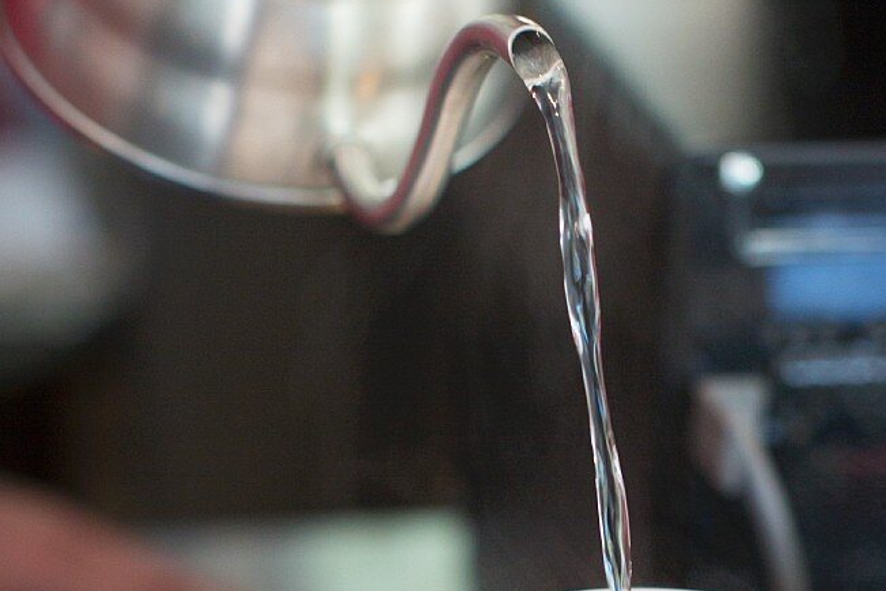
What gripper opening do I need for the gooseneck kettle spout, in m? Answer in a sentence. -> I'd estimate 0.011 m.
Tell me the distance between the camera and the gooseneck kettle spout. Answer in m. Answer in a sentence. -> I'd say 0.688 m.
